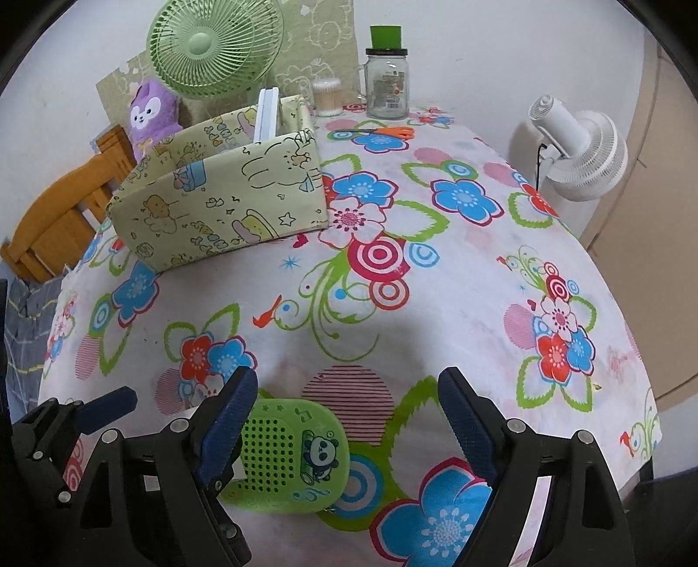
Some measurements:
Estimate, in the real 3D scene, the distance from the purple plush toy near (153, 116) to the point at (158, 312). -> My estimate is 43.5 cm.
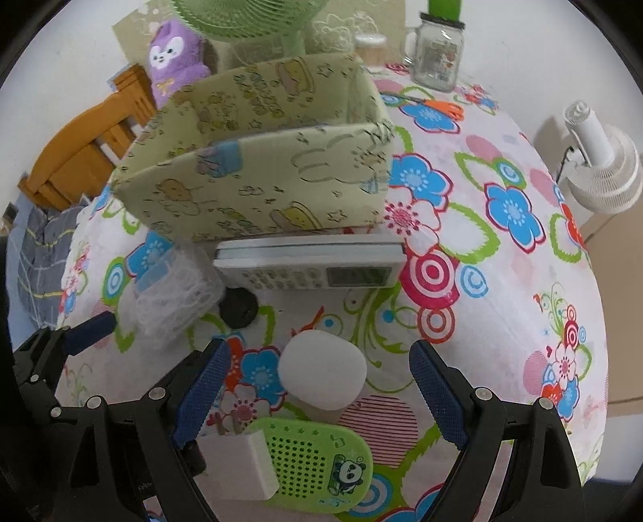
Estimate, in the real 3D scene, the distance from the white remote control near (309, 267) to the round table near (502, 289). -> My estimate is 15.7 cm.
